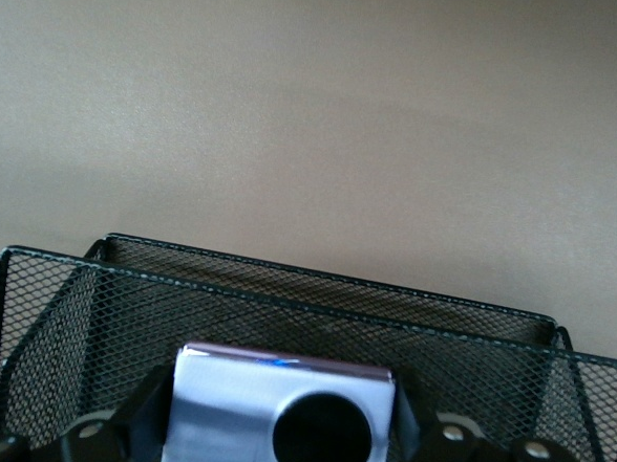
Query: Please estimate how far the round black lens at x=322, y=439 lies from the surface at x=401, y=171.
Result: 0.132 m
Query: What's the length of the vector from the surface at x=477, y=418 to the surface at x=511, y=291?
Result: 0.071 m
Query: How far into the scene is the round black lens at x=322, y=439, counting from the camera?
Result: 0.132 m
Query: which is deeper the surface at x=477, y=418 or the surface at x=415, y=325
Result: The surface at x=477, y=418
